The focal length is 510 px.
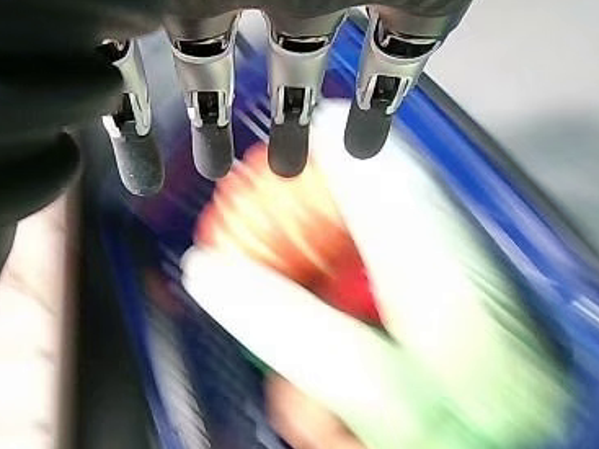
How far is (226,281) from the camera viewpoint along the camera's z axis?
1.307 feet

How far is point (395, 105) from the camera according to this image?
16.3 cm

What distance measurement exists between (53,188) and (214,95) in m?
0.093

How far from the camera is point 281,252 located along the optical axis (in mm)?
414

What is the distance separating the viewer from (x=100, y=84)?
0.063m

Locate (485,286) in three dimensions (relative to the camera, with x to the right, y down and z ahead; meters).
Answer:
(0.119, 0.041, 0.345)

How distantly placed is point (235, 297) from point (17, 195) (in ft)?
1.104

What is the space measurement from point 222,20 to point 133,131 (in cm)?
4.1

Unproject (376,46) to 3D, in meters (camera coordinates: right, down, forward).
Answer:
(0.018, -0.043, 0.136)

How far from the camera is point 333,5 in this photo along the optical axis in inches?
3.75

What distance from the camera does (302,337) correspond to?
1.198 feet

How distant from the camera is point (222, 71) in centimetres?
14.5

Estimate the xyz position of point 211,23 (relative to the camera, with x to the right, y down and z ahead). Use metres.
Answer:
(-0.019, -0.042, 0.115)

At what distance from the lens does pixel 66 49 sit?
5.6cm

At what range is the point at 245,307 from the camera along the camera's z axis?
15.20 inches

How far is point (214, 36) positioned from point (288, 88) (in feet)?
0.107
